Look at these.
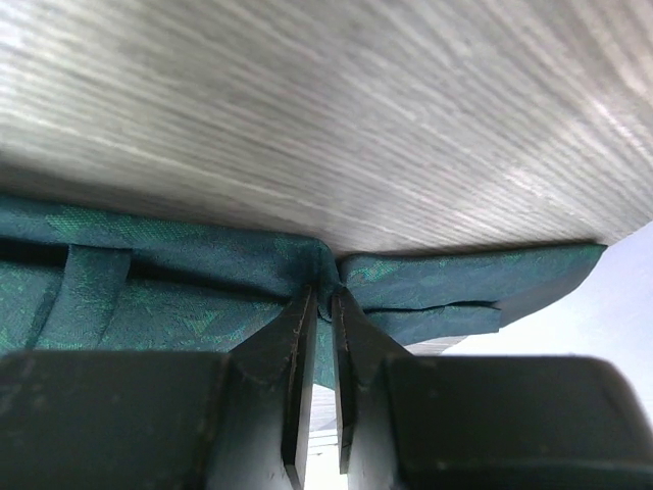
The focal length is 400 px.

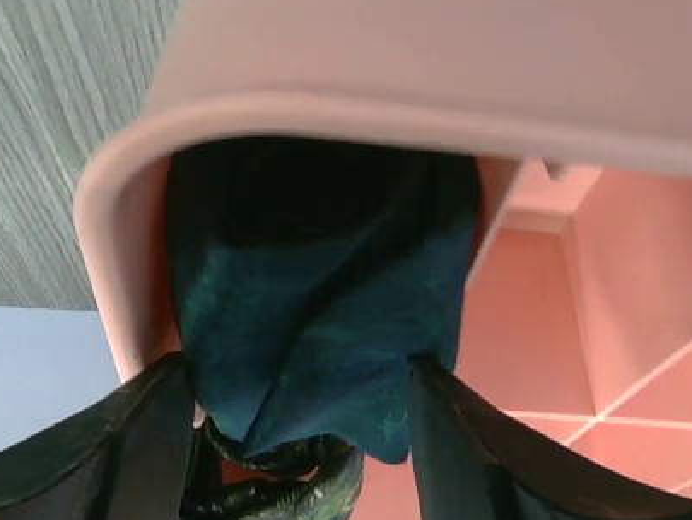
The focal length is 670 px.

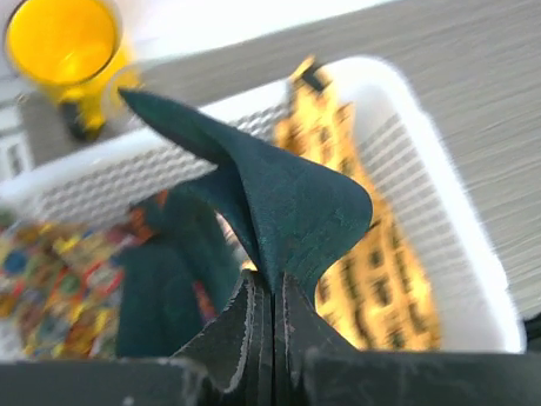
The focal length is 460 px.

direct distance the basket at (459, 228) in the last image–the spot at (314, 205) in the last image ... 0.207 meters
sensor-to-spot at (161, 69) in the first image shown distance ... 0.075 meters
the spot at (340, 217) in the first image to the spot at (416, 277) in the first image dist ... 0.050 meters
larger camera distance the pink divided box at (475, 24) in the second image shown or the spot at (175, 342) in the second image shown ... The spot at (175, 342) in the second image shown
